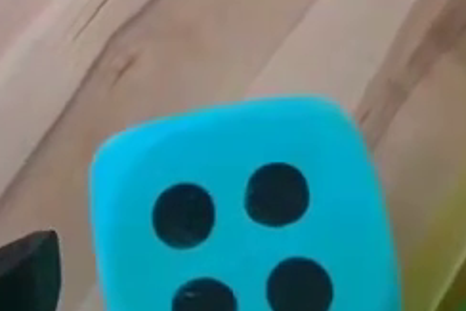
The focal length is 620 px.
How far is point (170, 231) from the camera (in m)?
0.164
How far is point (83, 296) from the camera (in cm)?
23.9
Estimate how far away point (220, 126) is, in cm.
16.8
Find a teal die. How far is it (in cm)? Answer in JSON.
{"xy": [249, 279], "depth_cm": 16.2}
